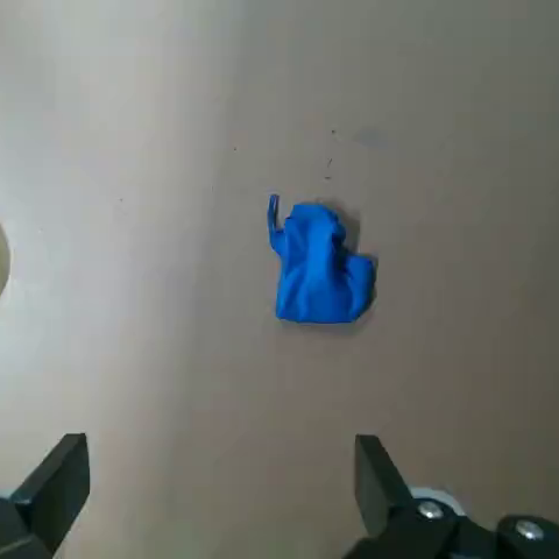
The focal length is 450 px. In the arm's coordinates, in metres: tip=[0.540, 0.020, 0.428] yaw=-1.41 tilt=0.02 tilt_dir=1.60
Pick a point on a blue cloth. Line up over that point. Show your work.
Blue cloth: pixel (326, 282)
Going straight down, the gripper lands at: (251, 286)
Offset right in the image ≈ 0.091 m
Offset up in the image ≈ 0.010 m
Image right, in the arm's axes = (cos(yaw), sin(yaw)) = (cos(-1.41), sin(-1.41)) = (0.160, -0.987)
Image up, in the arm's axes = (-sin(yaw), cos(yaw)) = (0.987, 0.160)
Move = offset right · image right + offset up · image up = 0.091 · (0.160, -0.987) + 0.010 · (0.987, 0.160) = (0.024, -0.088) m
Goal = tip + move = (0.540, 0.020) + (0.024, -0.088) = (0.564, -0.068) m
Length of the move = √(0.024² + (-0.088)²) = 0.091 m
Already lined up (within 0.02 m)? 0.091 ≥ 0.02, so no
